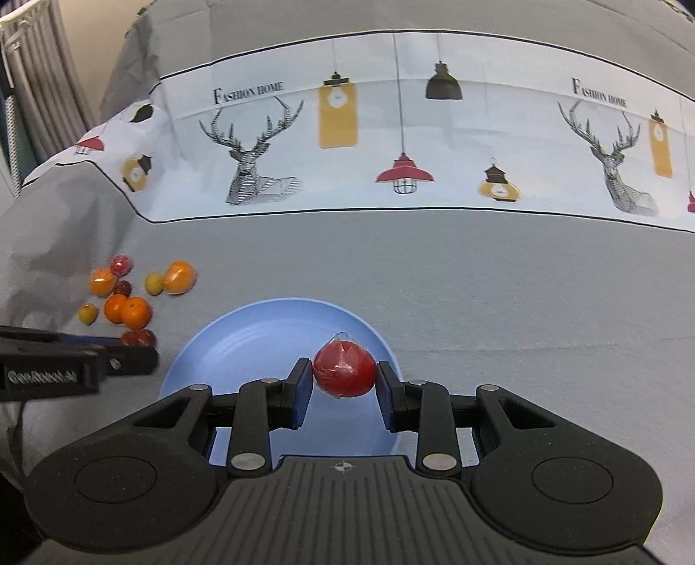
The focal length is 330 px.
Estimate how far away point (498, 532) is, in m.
0.037
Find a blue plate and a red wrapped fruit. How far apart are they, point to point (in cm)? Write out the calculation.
Blue plate: at (243, 348), depth ~ 28.7 cm
Red wrapped fruit: at (344, 368), depth ~ 13.6 cm
Difference in the image plane ~ 9.5 cm
Depth difference = 28.7 - 13.6 = 15.1 cm
Straight-line distance = sqrt(difference in the image plane**2 + depth difference**2) = sqrt(9.5**2 + 15.1**2) = 17.8 cm
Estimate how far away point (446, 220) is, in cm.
38.3
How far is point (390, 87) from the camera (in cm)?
42.9
